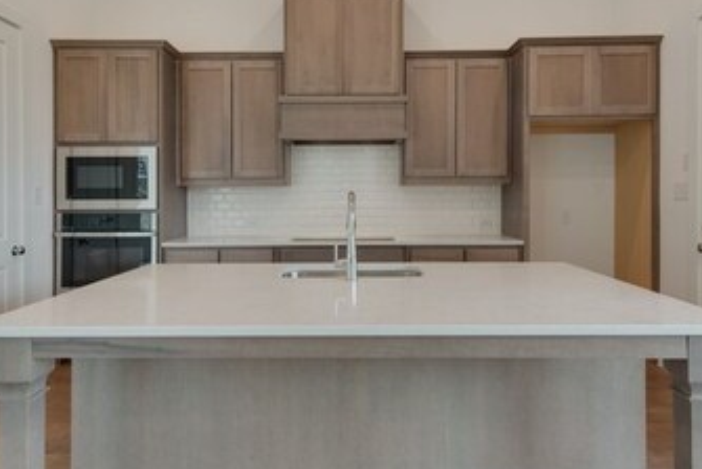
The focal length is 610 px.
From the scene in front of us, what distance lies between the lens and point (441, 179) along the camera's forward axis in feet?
15.0

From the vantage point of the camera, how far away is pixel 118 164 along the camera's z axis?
424 cm

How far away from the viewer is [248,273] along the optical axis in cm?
258

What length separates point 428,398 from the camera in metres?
2.13

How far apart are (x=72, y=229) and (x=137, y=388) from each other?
2512 millimetres

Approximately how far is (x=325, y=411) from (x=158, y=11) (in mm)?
3871

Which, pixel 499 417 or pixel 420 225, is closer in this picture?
pixel 499 417

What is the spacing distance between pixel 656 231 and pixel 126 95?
3782mm

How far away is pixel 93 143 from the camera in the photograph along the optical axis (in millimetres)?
4265

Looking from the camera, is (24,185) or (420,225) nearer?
(24,185)

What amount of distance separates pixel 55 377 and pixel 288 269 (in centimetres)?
227

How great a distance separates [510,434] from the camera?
2129 mm

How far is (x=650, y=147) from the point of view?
167 inches

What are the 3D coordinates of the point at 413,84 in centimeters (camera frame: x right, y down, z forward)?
(47, -112, 448)

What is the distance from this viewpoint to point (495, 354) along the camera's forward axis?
1.58m

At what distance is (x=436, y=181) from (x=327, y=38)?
1.31 m

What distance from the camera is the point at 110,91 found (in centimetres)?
425

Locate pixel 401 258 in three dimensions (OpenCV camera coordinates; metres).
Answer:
(0.36, 0.16, 4.36)

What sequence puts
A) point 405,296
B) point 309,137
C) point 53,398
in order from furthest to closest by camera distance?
point 309,137 → point 53,398 → point 405,296

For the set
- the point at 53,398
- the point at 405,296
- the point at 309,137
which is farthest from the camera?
the point at 309,137

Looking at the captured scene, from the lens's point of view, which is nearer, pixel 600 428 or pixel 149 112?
pixel 600 428

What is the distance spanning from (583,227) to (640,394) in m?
2.95

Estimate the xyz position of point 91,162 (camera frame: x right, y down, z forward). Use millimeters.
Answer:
(-1802, -510, 4249)
